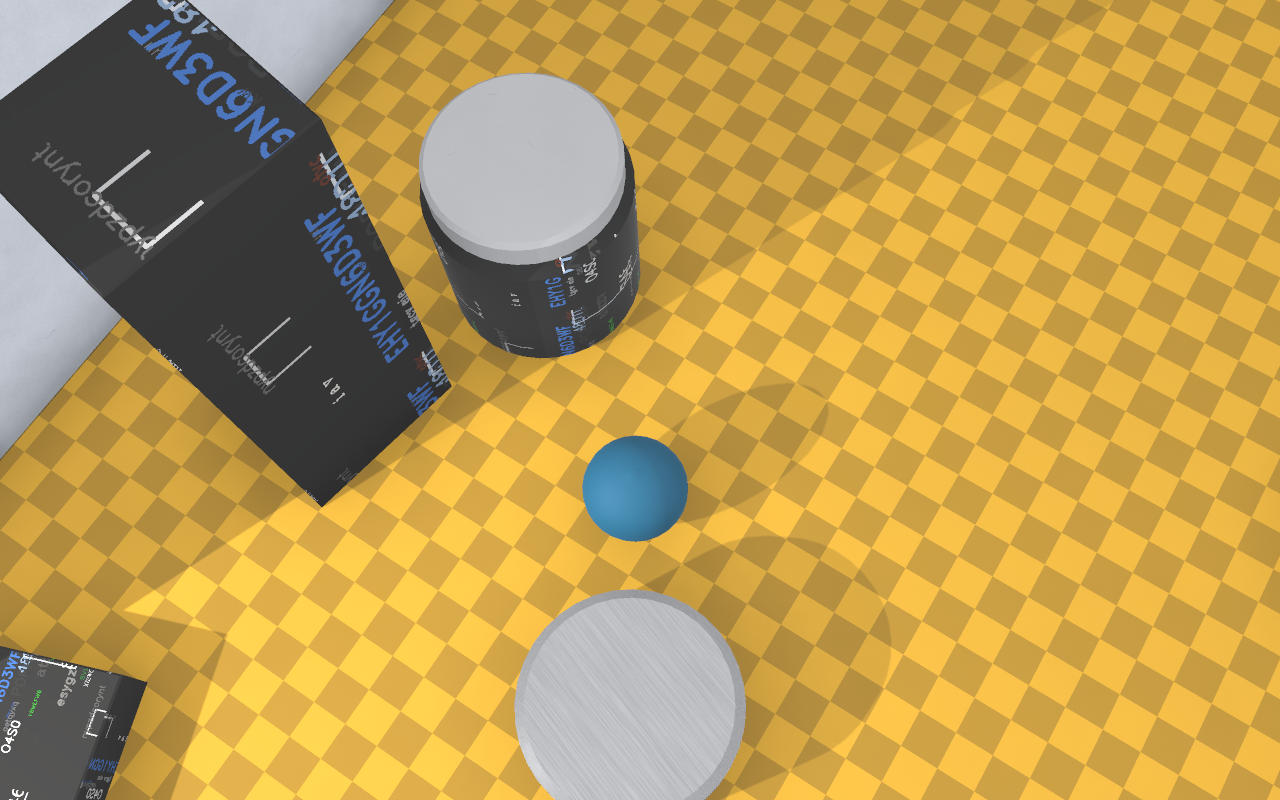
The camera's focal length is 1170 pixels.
- the jar located at (533, 213)/the box located at (222, 236) closer to camera: The box
- viewer distance to the can located at (630, 701): 42.6 centimetres
- the ball located at (635, 488) distance from lens: 44.8 centimetres
